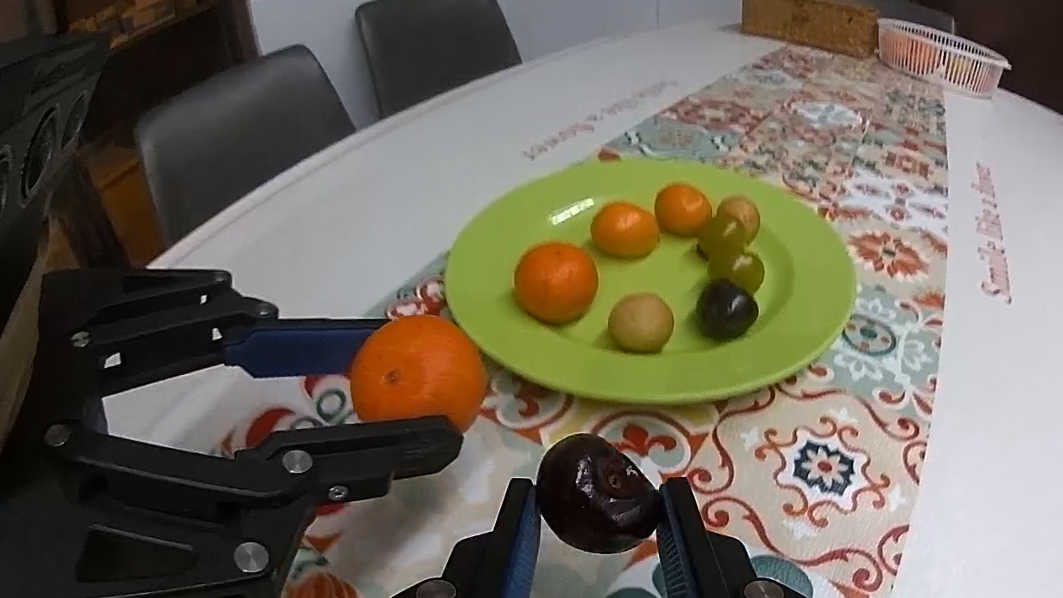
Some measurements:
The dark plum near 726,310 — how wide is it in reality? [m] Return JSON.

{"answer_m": 0.026}

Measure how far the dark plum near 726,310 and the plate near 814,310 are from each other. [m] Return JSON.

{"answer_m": 0.048}

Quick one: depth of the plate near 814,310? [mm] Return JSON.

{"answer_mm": 238}

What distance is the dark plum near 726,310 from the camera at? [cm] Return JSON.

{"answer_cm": 22.9}

